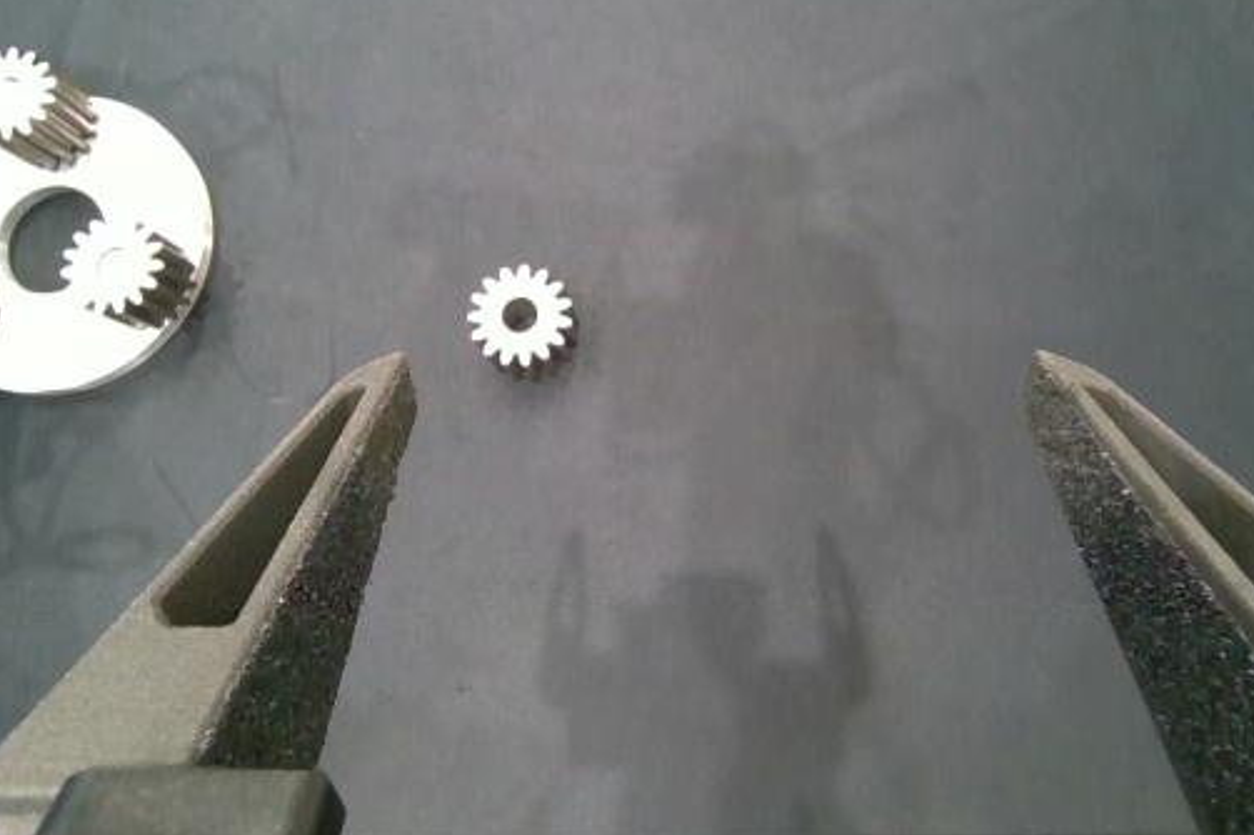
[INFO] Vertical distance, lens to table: 33.3 centimetres
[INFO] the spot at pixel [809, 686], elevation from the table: 0.0 centimetres
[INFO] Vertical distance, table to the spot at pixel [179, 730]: 26.4 centimetres
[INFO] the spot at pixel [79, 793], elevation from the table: 26.9 centimetres
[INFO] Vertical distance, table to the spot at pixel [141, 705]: 26.2 centimetres
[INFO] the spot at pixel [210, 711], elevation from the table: 26.2 centimetres
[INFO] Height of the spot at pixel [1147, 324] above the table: 0.0 centimetres
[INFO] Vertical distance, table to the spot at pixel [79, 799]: 26.9 centimetres
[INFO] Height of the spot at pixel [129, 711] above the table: 26.3 centimetres
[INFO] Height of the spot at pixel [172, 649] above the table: 25.8 centimetres
